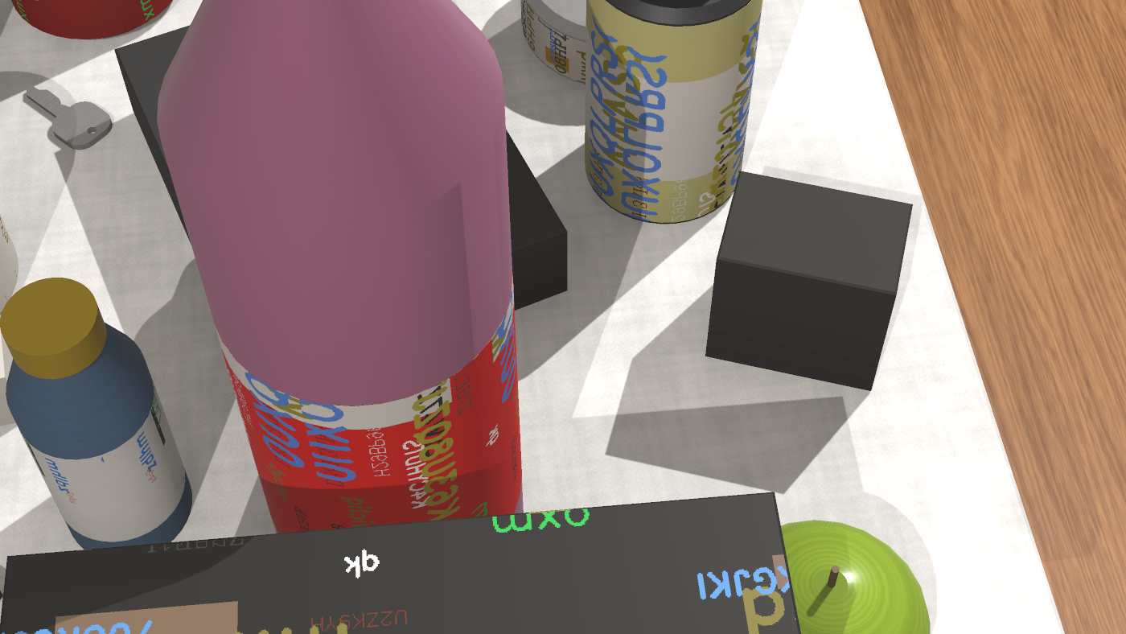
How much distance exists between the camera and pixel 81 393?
1.782 feet

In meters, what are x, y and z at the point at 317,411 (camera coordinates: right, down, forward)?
(-0.069, 0.026, 0.478)

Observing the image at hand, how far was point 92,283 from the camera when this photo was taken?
2.268ft

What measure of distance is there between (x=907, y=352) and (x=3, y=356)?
1.129 ft

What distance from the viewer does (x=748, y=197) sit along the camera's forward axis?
2.078 feet

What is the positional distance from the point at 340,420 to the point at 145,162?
0.948 ft

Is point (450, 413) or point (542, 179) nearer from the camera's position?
point (450, 413)

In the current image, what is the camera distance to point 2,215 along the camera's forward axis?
71.2 centimetres

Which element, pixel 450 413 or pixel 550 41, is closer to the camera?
pixel 450 413

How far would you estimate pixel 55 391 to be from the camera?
54.1 cm

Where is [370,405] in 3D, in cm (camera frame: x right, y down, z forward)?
(-5.3, 2.4, 47.4)

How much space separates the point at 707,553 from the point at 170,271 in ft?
1.09

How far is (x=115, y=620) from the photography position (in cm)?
42.7

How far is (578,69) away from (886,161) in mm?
138

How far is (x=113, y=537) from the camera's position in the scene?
604 millimetres

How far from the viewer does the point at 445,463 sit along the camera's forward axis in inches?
20.19

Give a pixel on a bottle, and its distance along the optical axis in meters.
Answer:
(92, 419), 0.549 meters

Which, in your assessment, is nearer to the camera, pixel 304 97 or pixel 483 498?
pixel 304 97
